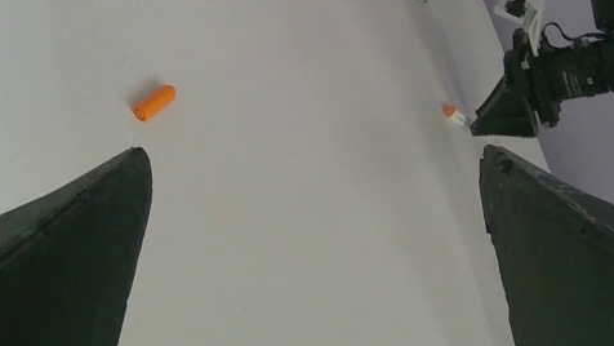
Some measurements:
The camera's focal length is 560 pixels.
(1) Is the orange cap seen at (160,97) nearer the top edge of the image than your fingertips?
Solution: Yes
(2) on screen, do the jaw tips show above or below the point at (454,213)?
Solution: Above
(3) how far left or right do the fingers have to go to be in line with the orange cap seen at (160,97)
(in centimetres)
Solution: Left by 10.4 cm
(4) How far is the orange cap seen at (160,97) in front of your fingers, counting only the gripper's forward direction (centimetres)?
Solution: Approx. 14.9 cm
